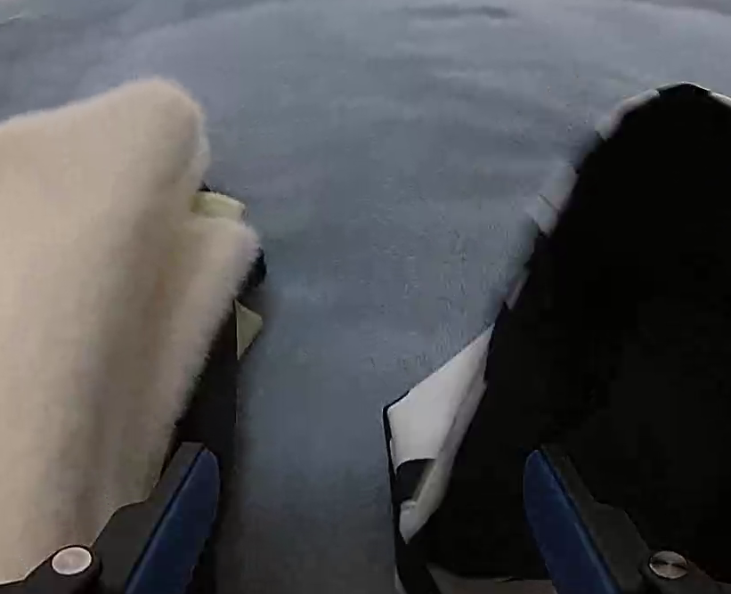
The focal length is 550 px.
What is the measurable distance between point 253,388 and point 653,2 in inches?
20.55

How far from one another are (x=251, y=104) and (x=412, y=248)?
0.549 ft

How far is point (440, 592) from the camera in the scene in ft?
0.538

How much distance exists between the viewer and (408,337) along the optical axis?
0.242m

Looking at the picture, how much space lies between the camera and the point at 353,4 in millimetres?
437

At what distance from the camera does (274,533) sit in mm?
195

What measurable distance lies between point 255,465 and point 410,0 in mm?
410

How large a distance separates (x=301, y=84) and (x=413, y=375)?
0.765 ft

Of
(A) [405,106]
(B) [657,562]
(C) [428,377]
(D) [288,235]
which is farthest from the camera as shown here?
(A) [405,106]

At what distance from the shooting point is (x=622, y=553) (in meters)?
0.085

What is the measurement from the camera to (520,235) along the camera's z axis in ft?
0.886

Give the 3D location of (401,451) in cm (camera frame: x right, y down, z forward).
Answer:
(1.4, 5.9, 20.1)

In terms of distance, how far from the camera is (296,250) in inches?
10.78

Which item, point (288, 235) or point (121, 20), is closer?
point (288, 235)

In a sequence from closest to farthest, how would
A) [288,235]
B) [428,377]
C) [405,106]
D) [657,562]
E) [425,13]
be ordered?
[657,562] → [428,377] → [288,235] → [405,106] → [425,13]

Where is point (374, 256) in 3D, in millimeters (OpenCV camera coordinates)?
(4, -20, 269)

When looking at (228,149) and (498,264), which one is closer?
(498,264)

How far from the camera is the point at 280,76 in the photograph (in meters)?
0.370

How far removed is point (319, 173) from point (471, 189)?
0.086 m

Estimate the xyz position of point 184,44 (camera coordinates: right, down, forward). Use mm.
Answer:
(-156, -220, 421)

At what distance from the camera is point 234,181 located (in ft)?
1.002

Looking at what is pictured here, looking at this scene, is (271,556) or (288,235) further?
(288,235)

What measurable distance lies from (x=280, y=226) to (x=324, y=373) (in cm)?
9.0
